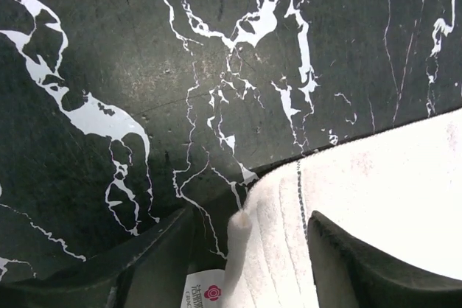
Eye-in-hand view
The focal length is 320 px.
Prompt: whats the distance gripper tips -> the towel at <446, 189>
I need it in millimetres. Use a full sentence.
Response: The gap between the jaw tips and the towel at <446, 189> is about 173 mm.

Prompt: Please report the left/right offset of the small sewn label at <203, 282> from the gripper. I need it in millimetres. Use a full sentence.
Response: Centering the tool tip on the small sewn label at <203, 282> calls for a sideways translation of 23 mm to the left.

